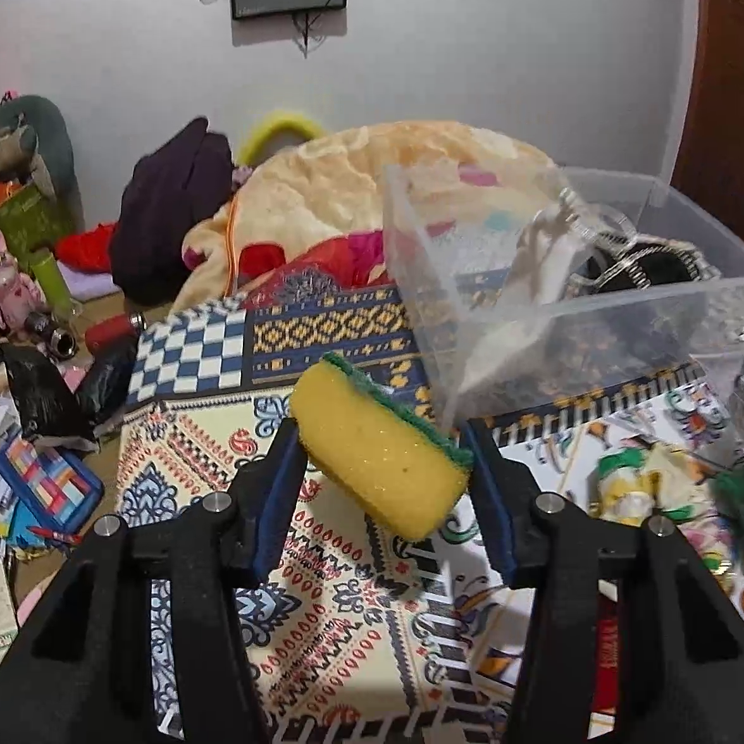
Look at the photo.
By my estimate, the yellow sponge is 9.9 centimetres from the camera.
The real width of the yellow sponge is roughly 2.8 centimetres.
Comparing the patterned bedspread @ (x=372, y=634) and the heaped beige blanket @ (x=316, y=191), the smaller distance from the camera belongs to the patterned bedspread.
